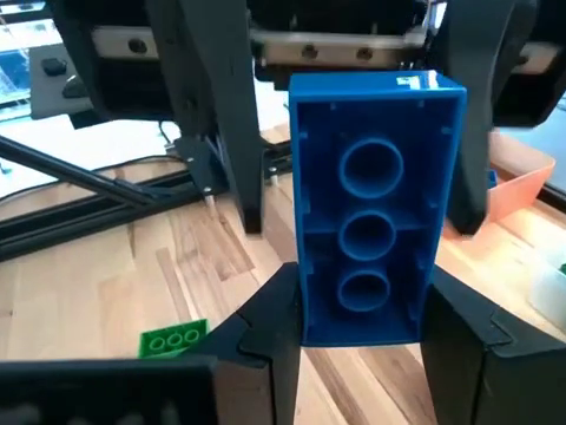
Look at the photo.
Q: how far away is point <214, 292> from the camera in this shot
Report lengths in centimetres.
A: 44.9 centimetres
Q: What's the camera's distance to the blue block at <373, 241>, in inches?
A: 3.4 inches
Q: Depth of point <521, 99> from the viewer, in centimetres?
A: 14.0 centimetres
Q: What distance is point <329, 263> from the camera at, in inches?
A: 3.7 inches
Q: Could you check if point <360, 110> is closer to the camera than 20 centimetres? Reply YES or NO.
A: YES
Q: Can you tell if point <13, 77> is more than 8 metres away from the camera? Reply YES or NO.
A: NO
